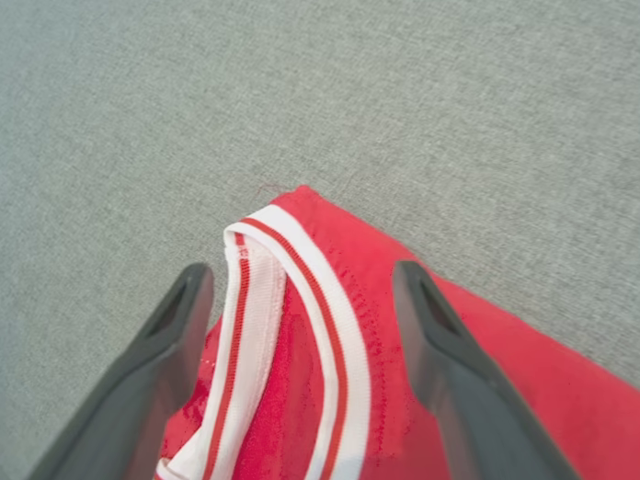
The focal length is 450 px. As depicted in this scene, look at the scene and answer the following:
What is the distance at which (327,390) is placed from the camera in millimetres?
156

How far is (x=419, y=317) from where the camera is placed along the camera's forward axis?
3.52 inches

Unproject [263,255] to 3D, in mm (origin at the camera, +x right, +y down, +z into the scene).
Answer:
(-21, 6, 168)

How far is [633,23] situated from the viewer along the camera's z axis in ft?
0.620

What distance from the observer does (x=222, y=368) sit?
0.165 m

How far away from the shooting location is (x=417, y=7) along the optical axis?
218 millimetres

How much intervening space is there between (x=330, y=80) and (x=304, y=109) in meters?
0.019

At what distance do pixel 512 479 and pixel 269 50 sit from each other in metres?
0.224

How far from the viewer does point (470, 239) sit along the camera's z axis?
18.4cm

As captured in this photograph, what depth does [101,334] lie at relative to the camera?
0.756 feet

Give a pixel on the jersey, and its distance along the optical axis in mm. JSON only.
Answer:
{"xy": [293, 386], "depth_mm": 172}

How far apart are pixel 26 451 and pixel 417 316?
26.5 cm

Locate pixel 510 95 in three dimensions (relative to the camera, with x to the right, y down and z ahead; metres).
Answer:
(0.079, -0.060, 0.194)

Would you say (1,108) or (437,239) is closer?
(437,239)

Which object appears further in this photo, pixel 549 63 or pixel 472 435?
pixel 549 63

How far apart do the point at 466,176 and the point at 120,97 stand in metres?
0.201

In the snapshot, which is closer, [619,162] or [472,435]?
[472,435]

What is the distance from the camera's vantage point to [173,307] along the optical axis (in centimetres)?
8.9
